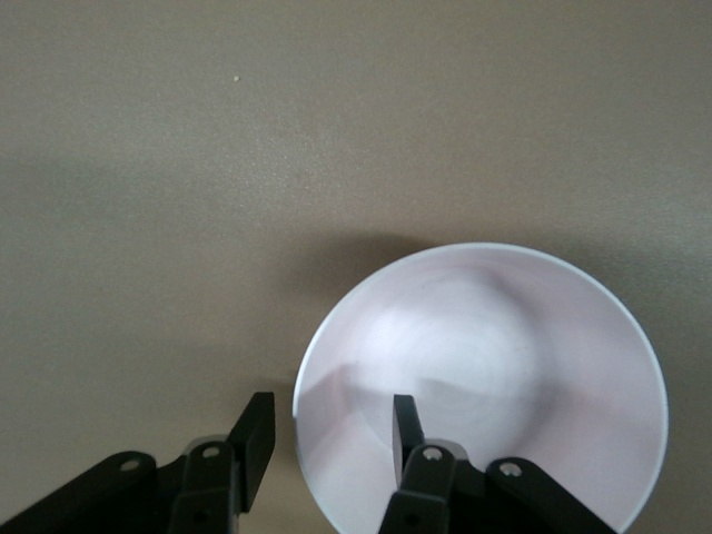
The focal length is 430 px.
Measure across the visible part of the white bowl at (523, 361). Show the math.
True span ≈ 12.1 cm
Edges: (295, 389), (663, 386)
Span in pixels = √((663 - 295)² + (389 - 386)²) = 368 px
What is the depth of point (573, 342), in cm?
16.3
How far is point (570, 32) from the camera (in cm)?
16.6
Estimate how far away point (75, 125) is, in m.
0.181
